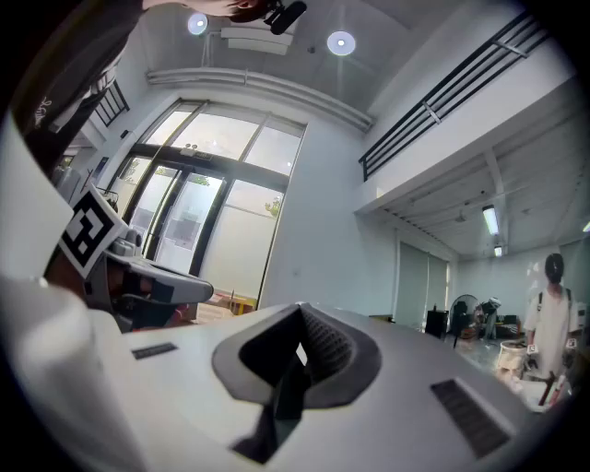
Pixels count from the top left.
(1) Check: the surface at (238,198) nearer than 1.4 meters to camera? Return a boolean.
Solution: false
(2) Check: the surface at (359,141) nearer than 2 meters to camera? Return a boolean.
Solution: false
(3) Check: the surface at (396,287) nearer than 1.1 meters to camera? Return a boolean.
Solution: false
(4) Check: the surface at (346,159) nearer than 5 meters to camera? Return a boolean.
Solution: true
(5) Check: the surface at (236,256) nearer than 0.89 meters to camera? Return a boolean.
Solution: false
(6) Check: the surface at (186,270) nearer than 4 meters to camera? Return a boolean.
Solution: true
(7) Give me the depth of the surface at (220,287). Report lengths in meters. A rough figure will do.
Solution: 1.7
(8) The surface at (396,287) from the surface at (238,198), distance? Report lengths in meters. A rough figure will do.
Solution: 3.2
